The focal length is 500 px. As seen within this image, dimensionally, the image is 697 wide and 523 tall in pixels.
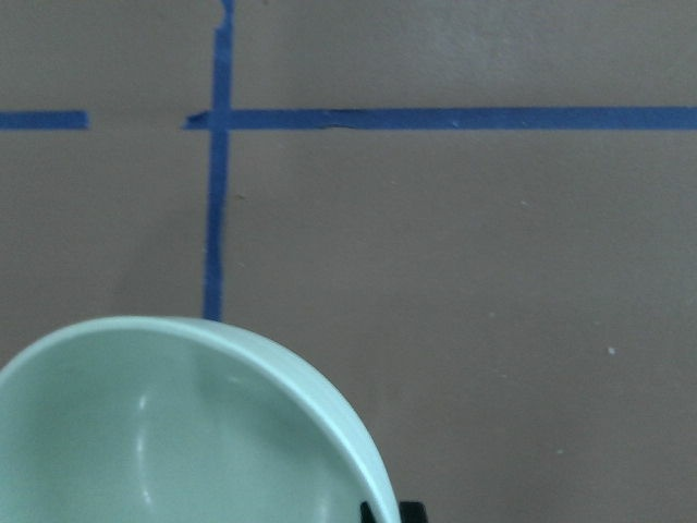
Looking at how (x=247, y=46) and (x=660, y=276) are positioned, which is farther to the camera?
(x=247, y=46)

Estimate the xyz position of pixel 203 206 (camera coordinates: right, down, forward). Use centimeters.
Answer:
(-7.8, -2.8, 26.8)

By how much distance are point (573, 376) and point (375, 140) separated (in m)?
0.146

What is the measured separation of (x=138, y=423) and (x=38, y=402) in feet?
0.114

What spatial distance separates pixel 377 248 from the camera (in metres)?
0.249

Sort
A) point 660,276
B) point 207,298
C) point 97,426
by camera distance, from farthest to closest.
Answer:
point 207,298
point 660,276
point 97,426

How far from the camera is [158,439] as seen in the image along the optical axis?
193 mm

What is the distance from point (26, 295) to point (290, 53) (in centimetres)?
20.0

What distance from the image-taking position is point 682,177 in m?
0.225

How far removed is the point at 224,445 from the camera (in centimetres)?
19.5

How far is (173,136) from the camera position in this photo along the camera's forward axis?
0.893 feet

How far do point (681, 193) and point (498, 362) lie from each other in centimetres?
11.2

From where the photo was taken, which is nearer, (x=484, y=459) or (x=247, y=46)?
(x=484, y=459)

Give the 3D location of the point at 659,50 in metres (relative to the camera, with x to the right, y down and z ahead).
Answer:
(0.142, -0.096, 0.229)

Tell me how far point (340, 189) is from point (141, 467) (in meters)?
0.151

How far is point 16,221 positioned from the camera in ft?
0.947

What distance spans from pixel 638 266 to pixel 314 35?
193 millimetres

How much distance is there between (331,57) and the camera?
0.258m

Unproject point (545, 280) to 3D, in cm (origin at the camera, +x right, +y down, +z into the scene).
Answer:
(9.1, 1.0, 23.4)

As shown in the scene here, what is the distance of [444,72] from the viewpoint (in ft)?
0.810

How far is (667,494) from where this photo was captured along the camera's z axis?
22.2 cm

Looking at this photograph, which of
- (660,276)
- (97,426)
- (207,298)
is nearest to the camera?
(97,426)

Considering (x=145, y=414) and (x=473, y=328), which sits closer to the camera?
(x=145, y=414)
